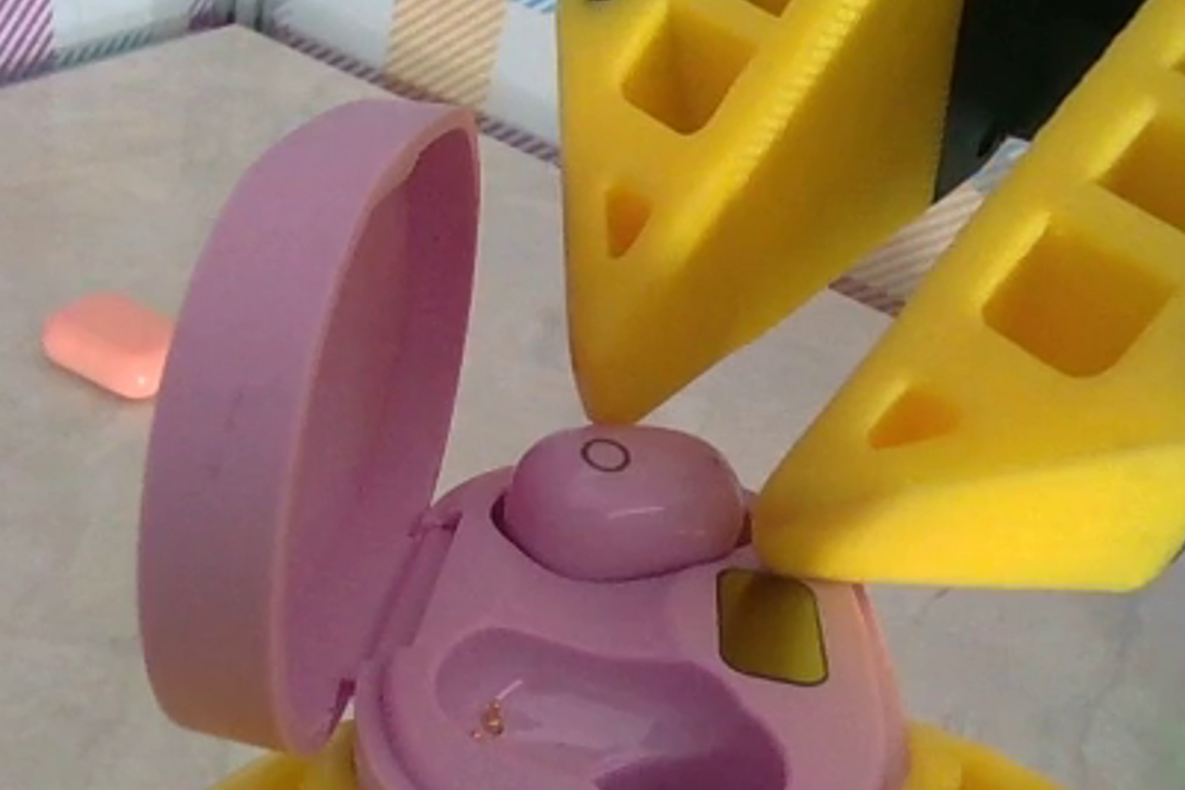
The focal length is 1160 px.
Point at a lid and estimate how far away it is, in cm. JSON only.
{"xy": [308, 378], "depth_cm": 5.8}
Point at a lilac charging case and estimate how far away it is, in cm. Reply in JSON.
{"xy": [629, 764], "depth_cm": 7.9}
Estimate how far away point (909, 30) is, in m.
0.109
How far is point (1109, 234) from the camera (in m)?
0.084
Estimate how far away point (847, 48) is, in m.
0.101
